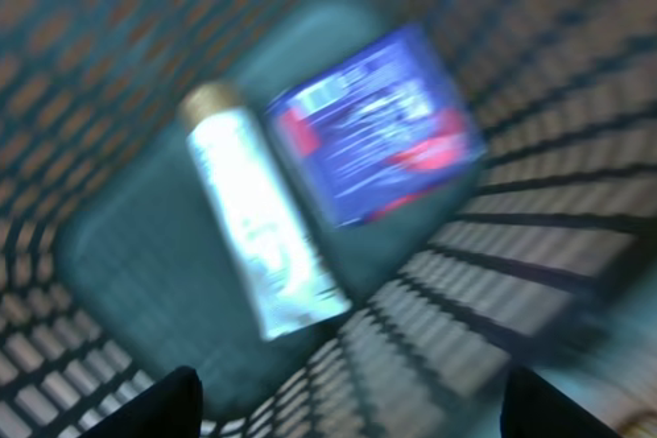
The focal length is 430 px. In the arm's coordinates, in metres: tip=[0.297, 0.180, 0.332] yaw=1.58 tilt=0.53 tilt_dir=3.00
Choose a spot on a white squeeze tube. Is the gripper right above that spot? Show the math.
White squeeze tube: at (294, 294)
Spot straight below the gripper: (316, 299)
Offset right in the image ≈ -0.019 m
Offset up in the image ≈ 0.005 m
Image right, in the arm's axes = (cos(yaw), sin(yaw)) = (cos(1.58), sin(1.58)) = (-0.009, 1.000)
Image up, in the arm's axes = (-sin(yaw), cos(yaw)) = (-1.000, -0.009)
Move = offset right × image right + offset up × image up = -0.019 × (-0.009, 1.000) + 0.005 × (-1.000, -0.009) = (-0.005, -0.019) m
New position = tip + move = (0.297, 0.180) + (-0.005, -0.019) = (0.292, 0.161) m
Distance to move = √((-0.005)² + (-0.019)²) = 0.01965 m
Lined up (within 0.02 m)? 0.01965 < 0.02, so yes
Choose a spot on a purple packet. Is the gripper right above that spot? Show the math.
Purple packet: at (374, 127)
Spot straight below the gripper: (316, 299)
Offset right in the image ≈ 0.044 m
Offset up in the image ≈ 0.145 m
Image right, in the arm's axes = (cos(yaw), sin(yaw)) = (cos(1.58), sin(1.58)) = (-0.009, 1.000)
Image up, in the arm's axes = (-sin(yaw), cos(yaw)) = (-1.000, -0.009)
Move = offset right × image right + offset up × image up = 0.044 × (-0.009, 1.000) + 0.145 × (-1.000, -0.009) = (-0.145, 0.043) m
New position = tip + move = (0.297, 0.180) + (-0.145, 0.043) = (0.152, 0.223) m
Distance to move = √((-0.145)² + 0.043²) = 0.151 m
Lined up (within 0.02 m)? 0.151 ≥ 0.02, so no
